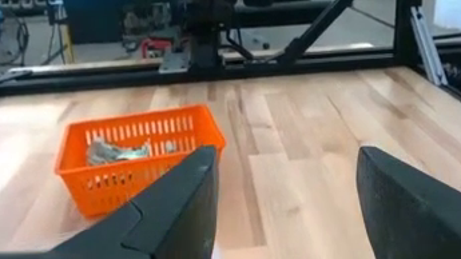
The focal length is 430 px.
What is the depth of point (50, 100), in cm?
65.0
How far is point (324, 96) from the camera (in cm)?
61.3
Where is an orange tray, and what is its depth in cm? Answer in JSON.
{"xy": [179, 130], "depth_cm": 48.7}
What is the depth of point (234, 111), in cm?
56.8
